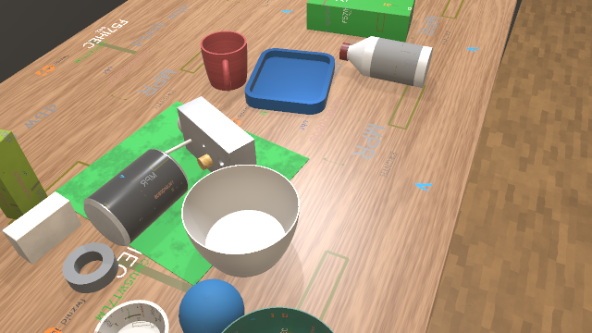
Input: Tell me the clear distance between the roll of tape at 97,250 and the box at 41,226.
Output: 4 centimetres
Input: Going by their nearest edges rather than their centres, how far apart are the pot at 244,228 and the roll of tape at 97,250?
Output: 9 centimetres
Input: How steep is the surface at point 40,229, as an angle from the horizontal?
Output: 89 degrees
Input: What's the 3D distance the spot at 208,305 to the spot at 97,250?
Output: 19 centimetres
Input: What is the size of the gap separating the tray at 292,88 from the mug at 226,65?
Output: 1 centimetre
